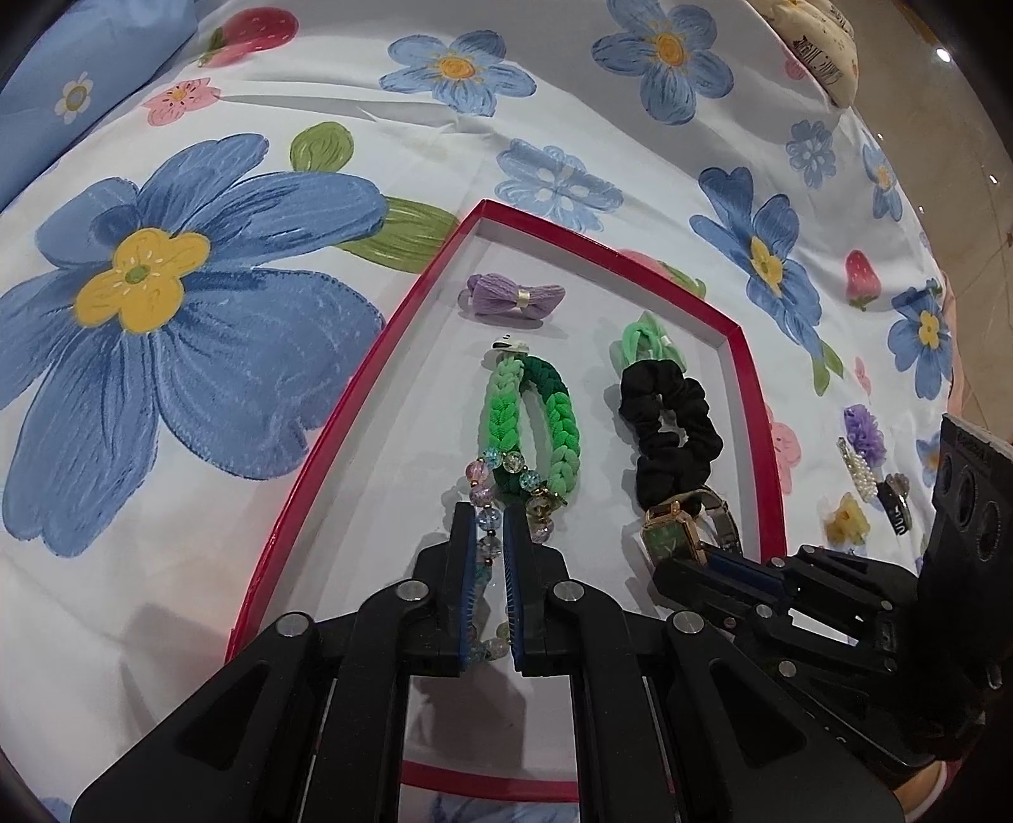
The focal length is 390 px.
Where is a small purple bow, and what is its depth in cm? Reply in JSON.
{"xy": [494, 292], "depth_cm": 19.2}
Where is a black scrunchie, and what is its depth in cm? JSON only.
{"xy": [670, 470], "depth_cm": 16.4}
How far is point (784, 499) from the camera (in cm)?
20.9
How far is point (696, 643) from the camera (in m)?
0.057
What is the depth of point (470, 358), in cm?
18.3
